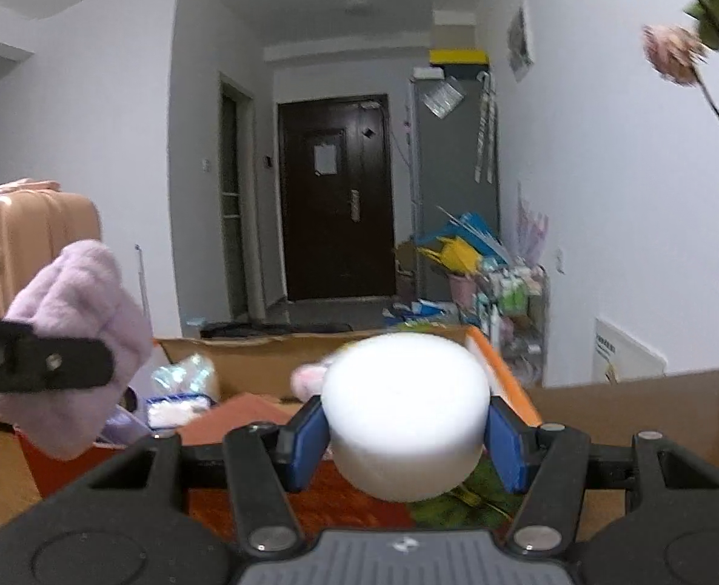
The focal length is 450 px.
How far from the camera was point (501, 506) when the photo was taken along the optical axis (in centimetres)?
20.2

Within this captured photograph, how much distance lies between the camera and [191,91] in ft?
8.813

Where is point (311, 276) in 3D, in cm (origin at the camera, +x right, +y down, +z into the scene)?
(-51.3, -17.0, 478.3)

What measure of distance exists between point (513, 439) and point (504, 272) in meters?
1.764

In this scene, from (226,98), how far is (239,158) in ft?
1.910

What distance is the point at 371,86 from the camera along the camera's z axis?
14.184ft

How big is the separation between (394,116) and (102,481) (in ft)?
15.429

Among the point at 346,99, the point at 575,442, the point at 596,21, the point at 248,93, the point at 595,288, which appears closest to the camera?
the point at 575,442

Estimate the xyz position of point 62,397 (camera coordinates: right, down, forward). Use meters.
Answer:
(-0.114, 0.038, 0.142)

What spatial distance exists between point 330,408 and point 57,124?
11.037 ft

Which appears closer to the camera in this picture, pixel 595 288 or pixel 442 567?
pixel 442 567

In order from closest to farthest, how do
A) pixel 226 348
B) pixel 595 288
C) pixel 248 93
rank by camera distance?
pixel 226 348 → pixel 595 288 → pixel 248 93

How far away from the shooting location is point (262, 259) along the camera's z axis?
412.0 centimetres

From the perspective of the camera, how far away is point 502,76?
7.638 feet

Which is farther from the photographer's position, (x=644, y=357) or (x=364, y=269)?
(x=364, y=269)

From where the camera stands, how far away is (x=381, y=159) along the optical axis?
14.734 feet

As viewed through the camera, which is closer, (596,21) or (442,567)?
(442,567)

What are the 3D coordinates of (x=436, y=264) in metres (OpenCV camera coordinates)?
(0.476, -0.171, 2.763)

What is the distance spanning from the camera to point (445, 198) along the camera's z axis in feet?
9.162

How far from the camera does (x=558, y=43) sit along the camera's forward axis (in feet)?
4.455

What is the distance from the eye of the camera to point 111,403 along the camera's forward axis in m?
0.170

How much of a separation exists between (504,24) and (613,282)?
5.882 ft

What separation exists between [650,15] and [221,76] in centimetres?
317.4
